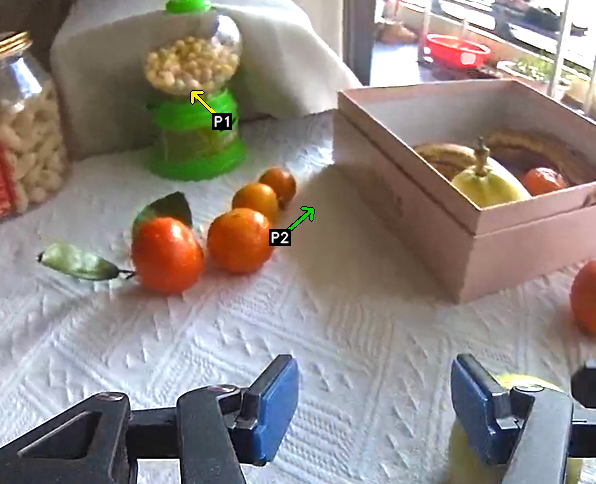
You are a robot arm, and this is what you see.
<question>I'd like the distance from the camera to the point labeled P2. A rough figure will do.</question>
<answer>391 millimeters</answer>
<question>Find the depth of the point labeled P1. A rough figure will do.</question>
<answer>397 millimeters</answer>
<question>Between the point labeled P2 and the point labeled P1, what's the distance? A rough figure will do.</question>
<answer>137 millimeters</answer>
